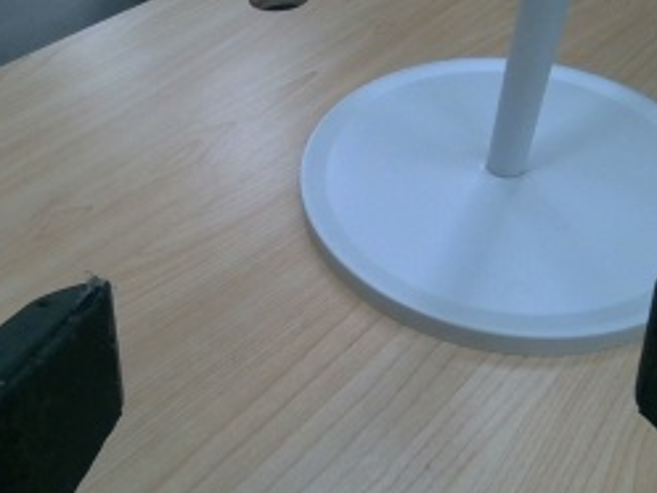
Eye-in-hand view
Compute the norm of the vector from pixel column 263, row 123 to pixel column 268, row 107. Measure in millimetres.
They're about 17 millimeters apart.
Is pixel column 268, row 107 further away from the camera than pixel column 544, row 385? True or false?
true
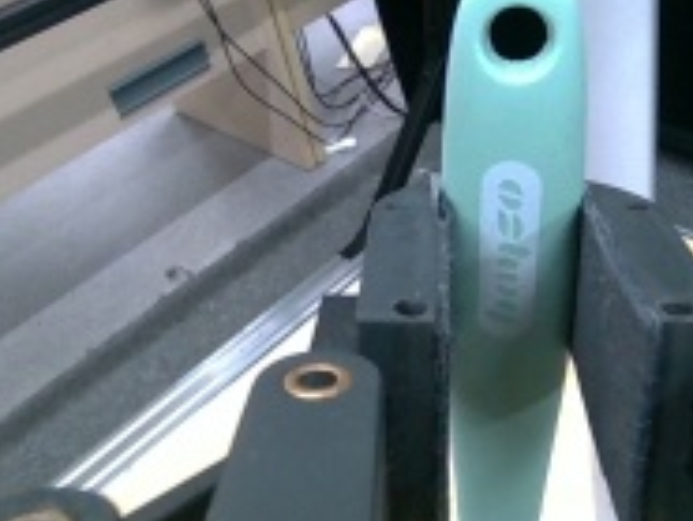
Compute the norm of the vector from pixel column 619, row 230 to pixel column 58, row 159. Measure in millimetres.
They're about 1536 millimeters apart.
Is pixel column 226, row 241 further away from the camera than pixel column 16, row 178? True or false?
true
